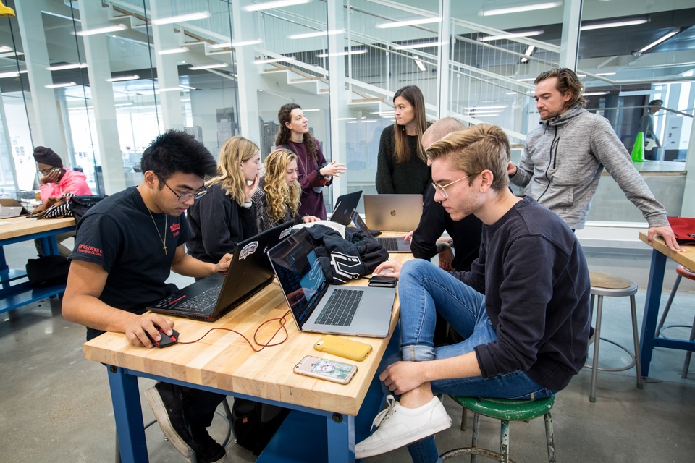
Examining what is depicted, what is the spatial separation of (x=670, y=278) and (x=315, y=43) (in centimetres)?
437

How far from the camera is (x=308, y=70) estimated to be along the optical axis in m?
4.67

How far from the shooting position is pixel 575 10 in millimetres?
3605

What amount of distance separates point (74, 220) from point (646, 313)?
13.1 ft

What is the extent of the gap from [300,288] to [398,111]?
1.69m

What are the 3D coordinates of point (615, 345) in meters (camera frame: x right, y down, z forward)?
(1.77, 0.75, 2.54)

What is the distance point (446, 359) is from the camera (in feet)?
3.51

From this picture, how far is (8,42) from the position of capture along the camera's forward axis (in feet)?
16.1

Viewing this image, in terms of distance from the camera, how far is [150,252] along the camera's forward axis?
1460mm

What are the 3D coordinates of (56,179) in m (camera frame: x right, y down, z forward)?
(-2.68, -0.48, 3.53)

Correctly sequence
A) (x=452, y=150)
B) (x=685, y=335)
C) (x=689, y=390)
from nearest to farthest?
1. (x=452, y=150)
2. (x=689, y=390)
3. (x=685, y=335)

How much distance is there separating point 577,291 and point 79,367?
2.76m

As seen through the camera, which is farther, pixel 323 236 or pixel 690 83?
pixel 690 83

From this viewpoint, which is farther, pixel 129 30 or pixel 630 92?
pixel 129 30

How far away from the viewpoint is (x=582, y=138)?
197cm

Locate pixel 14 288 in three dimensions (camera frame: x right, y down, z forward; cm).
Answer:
(-260, 44, 300)

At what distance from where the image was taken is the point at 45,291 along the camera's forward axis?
298 cm

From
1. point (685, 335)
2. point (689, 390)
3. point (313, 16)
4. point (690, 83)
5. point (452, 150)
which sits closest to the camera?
point (452, 150)

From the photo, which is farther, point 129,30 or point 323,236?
point 129,30

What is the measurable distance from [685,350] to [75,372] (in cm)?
367

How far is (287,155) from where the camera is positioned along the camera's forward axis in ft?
7.64

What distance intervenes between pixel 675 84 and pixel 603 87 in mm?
587

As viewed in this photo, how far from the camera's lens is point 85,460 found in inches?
64.8
